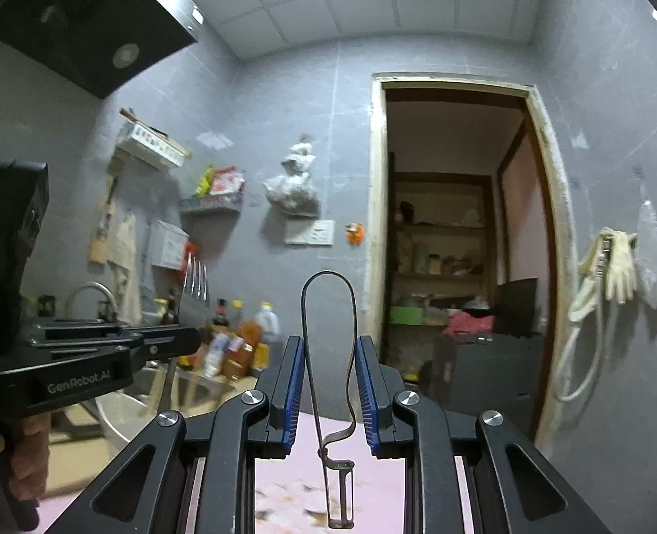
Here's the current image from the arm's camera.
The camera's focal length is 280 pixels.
For point (442,282) versus point (337,250), the deeper object is point (442,282).
The camera is separated from point (409,335) by 2.0 m.
From the lens, point (461,137) is about 1.8 m away.
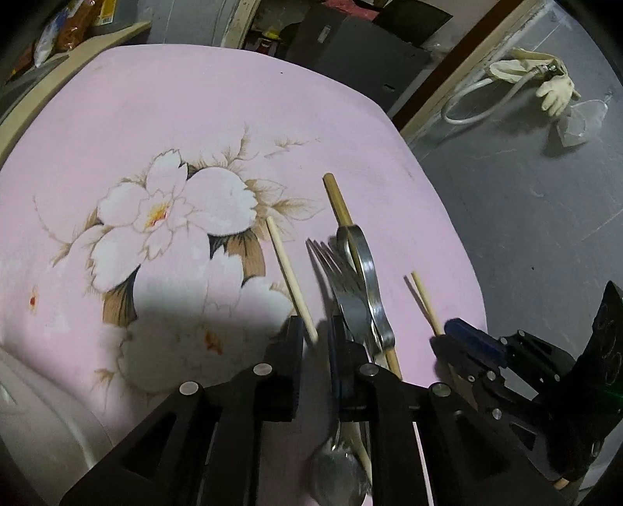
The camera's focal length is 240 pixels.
For point (324,280) versus point (514,299), the deeper object is point (514,299).
